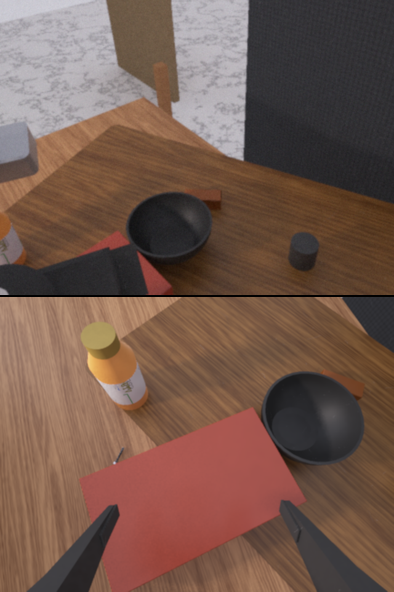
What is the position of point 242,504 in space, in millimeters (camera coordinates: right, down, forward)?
(43, 57, 196)

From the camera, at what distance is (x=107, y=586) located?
213 millimetres

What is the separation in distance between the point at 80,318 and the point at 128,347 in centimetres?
17.5

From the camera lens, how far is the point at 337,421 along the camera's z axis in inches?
9.87

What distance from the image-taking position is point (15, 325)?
0.304 metres

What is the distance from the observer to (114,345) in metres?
0.183

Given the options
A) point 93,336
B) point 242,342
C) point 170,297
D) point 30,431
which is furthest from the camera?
point 170,297

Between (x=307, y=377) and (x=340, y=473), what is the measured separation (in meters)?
0.124

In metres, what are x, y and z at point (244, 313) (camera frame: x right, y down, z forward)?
(0.075, -0.206, 0.322)

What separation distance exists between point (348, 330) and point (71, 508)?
18.13 inches

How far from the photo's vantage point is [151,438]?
260 millimetres

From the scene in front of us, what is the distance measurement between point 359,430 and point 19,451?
0.394 m

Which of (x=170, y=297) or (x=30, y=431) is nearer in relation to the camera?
(x=30, y=431)

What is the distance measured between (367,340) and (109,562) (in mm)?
449

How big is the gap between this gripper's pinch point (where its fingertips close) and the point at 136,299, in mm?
343

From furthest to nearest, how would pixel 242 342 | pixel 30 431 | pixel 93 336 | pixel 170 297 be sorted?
pixel 170 297 > pixel 242 342 > pixel 30 431 > pixel 93 336

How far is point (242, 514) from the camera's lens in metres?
0.194

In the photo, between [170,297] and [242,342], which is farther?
[170,297]

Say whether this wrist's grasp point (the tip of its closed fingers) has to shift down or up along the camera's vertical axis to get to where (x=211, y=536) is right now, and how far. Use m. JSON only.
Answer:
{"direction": "down", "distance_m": 0.042}

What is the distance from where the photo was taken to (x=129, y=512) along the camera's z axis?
192mm

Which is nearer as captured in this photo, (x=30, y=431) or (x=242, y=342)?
(x=30, y=431)

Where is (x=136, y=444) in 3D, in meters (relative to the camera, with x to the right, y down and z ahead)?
(-0.076, 0.000, 0.257)

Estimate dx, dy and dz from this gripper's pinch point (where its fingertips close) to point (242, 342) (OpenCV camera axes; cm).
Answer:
(6.6, -19.5, 16.9)

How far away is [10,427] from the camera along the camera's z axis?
25.9 cm

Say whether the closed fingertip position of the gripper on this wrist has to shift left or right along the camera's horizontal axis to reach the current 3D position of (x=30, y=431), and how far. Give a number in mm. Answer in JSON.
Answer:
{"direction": "left", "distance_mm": 210}

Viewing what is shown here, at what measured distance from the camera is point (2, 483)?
24.0 centimetres

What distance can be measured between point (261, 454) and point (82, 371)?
0.262 m
